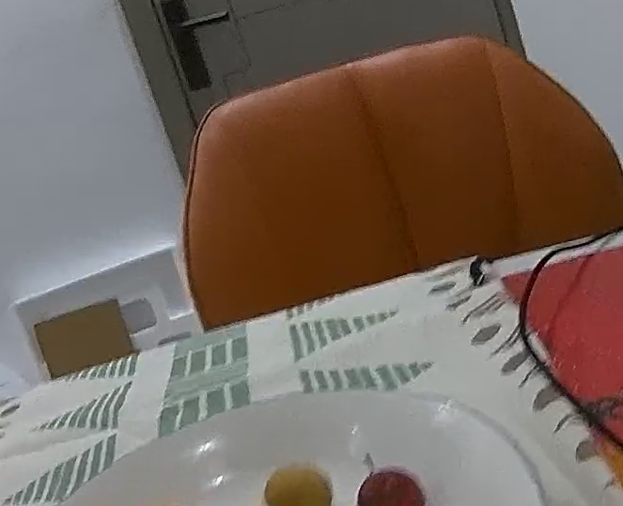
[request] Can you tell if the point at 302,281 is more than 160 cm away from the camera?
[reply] no
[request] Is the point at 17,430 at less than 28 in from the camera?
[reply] yes
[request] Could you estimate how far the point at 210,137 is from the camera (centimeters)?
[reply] 74.1 cm
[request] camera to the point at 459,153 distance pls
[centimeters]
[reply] 76.0 cm
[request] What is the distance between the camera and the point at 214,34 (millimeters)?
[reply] 1597 mm
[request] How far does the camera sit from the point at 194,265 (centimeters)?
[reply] 68.6 cm
